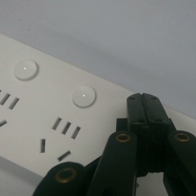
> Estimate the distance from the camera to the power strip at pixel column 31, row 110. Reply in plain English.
11.1 cm from the camera.
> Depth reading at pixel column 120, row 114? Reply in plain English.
Depth: 10.7 cm.
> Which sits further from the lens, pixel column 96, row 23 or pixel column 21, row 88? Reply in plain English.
Pixel column 96, row 23 is further.
